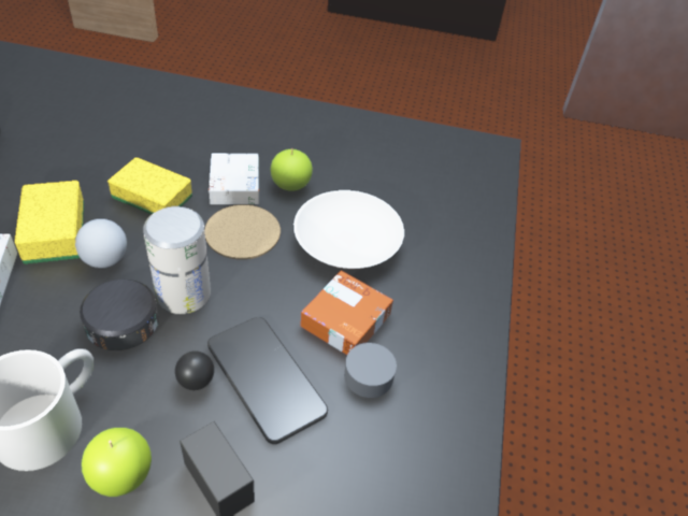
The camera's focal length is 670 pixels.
Query: is the ball near (195,370) more distant from the lens than the point at (241,232)
(yes/no)
Result: No.
Query: What is the depth value of the mug near (22,400)?
Result: Close to 71.4 cm.
Query: is the point at (306,290) behind the point at (10,410) depth-wise
(yes/no)
Result: Yes.
Query: Which of the point at (671,304) and the point at (36,384) is at the greater distance from the camera?
Result: The point at (671,304) is the farther one.
Query: So is the point at (656,380) further from the camera than 340 cm, would you say? (yes/no)
Result: No.
Query: Looking at this photo, what's the depth of the point at (649,326)?
Result: The point at (649,326) sits about 208.4 cm away.
